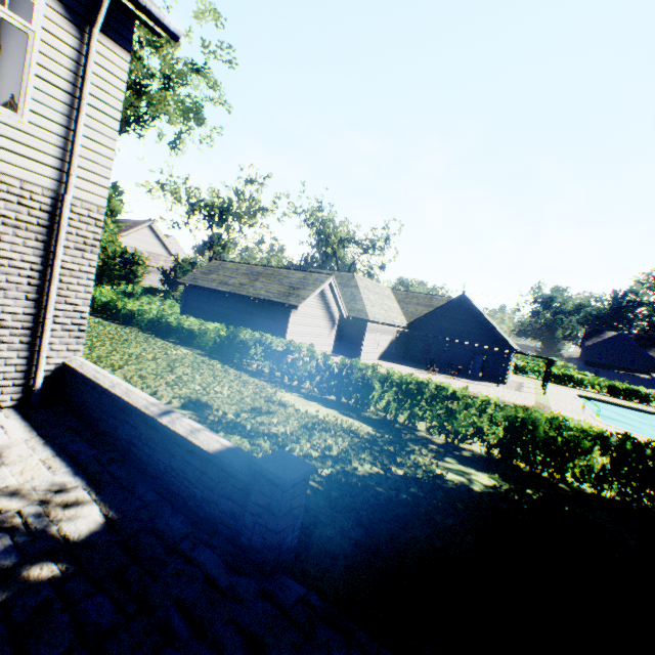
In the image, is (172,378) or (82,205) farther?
(172,378)

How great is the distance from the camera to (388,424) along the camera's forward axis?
11430mm

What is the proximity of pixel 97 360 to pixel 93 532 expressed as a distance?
6.45 m

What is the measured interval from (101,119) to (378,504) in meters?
7.78

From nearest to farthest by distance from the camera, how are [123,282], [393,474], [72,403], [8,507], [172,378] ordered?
[8,507], [72,403], [393,474], [172,378], [123,282]

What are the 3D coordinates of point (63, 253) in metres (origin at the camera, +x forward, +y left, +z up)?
(5.41, 4.36, 1.23)

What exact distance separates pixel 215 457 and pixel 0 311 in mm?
4298

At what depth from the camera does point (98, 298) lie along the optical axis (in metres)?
24.6

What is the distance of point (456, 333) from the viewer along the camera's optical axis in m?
32.7

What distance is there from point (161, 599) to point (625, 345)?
89899mm

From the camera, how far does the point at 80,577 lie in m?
2.66

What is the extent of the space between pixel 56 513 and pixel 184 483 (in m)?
1.18

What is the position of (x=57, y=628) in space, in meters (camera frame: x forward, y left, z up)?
(2.26, 1.86, -2.08)

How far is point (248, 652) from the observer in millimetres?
2355

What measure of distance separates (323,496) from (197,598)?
7.66 feet

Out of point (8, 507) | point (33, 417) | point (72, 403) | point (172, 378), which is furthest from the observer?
point (172, 378)

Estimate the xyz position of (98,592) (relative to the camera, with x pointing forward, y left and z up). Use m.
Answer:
(2.57, 1.80, -2.08)

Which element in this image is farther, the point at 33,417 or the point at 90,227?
the point at 90,227

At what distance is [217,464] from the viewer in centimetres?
351

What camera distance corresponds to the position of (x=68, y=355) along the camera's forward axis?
574 centimetres

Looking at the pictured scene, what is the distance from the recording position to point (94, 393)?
5.07 metres

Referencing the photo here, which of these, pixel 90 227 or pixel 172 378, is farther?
pixel 172 378

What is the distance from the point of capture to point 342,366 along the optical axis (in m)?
13.4
